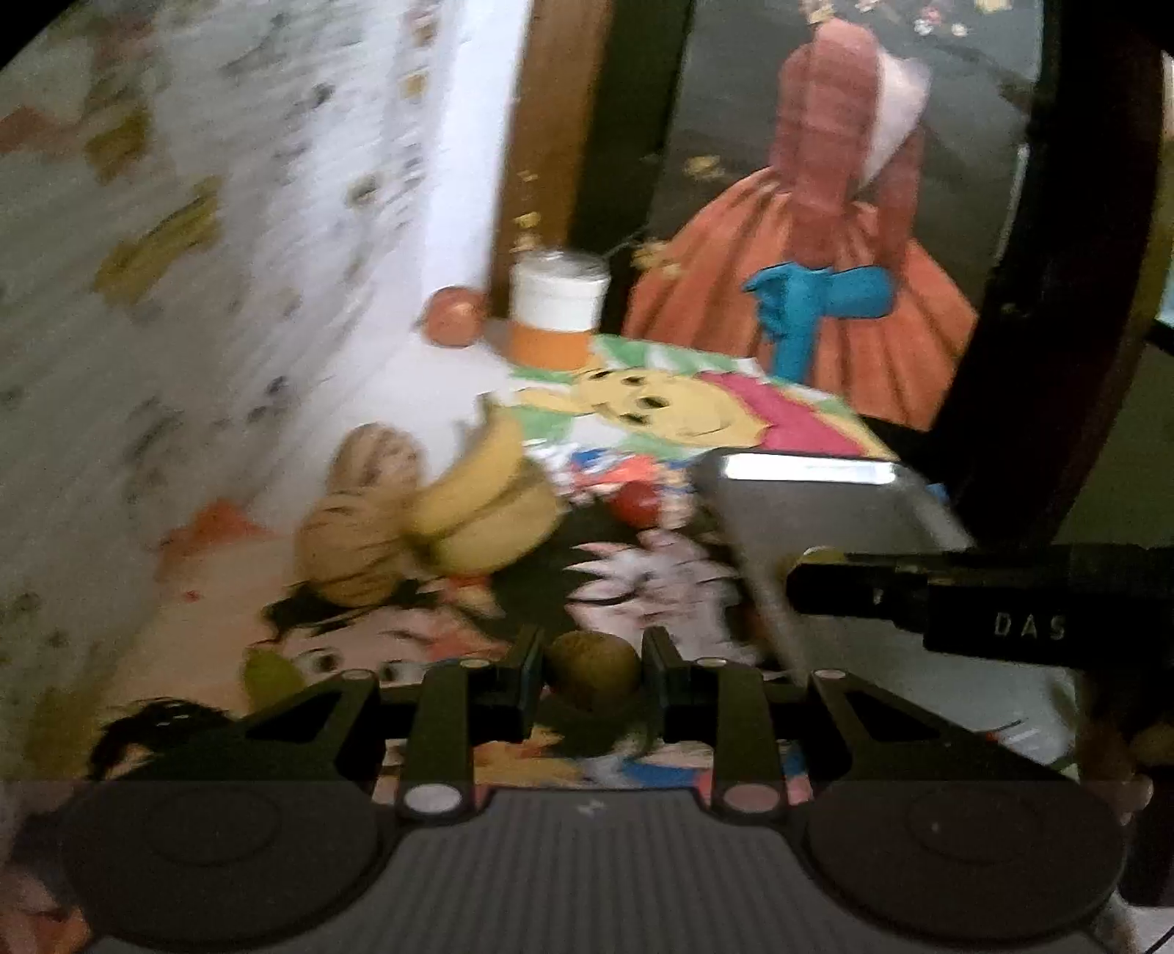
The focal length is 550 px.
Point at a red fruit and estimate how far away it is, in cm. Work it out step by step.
Pixel: (637, 501)
Endpoints: (610, 505), (660, 505)
Span in pixels = 660 - 610 = 50 px
Real span: about 2.9 cm
Distance = focal length * real span / span in pixels = 550 * 2.9 / 50 = 31.9 cm
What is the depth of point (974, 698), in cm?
23.6
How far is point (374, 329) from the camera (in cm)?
42.3
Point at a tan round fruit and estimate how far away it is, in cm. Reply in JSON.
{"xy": [348, 544], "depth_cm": 20.3}
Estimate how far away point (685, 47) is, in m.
0.54
